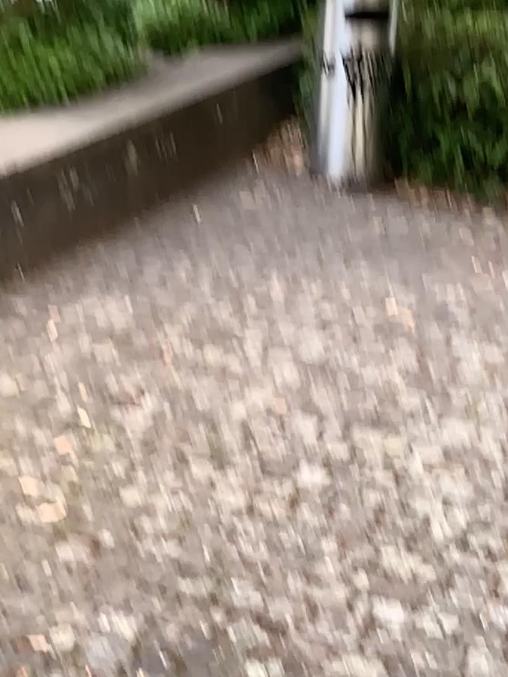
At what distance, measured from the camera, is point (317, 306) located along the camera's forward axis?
4291 mm

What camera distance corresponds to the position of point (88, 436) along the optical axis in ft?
10.8

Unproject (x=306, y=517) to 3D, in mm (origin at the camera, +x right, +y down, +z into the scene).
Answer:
(122, 421, 2918)

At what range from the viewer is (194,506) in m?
2.95

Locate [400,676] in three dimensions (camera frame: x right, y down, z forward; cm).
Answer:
(28, 64, 236)

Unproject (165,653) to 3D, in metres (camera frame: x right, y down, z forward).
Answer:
(-0.17, 0.61, 2.39)

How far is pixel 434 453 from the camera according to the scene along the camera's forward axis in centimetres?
328

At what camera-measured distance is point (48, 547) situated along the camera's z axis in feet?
8.97

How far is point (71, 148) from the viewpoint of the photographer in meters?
4.55

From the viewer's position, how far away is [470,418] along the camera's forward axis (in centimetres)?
350

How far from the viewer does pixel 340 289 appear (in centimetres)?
447

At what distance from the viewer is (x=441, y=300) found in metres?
4.42
